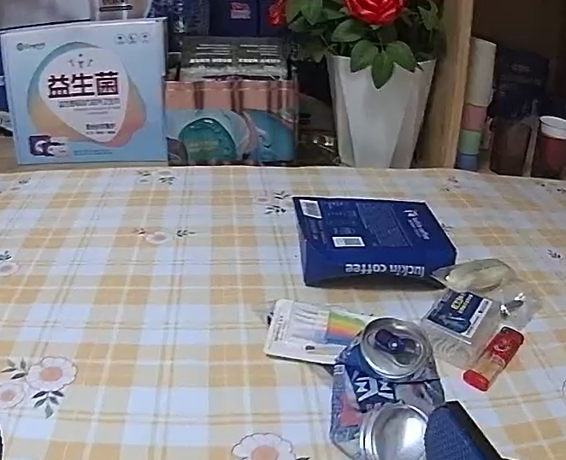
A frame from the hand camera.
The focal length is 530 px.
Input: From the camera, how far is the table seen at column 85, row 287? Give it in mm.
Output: about 463 millimetres
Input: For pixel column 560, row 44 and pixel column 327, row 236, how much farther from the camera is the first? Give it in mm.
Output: about 546 millimetres
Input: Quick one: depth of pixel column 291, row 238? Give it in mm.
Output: about 576 millimetres
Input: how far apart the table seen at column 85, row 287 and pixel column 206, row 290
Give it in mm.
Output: about 113 millimetres
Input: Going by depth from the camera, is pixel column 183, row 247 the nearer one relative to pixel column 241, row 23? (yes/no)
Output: yes
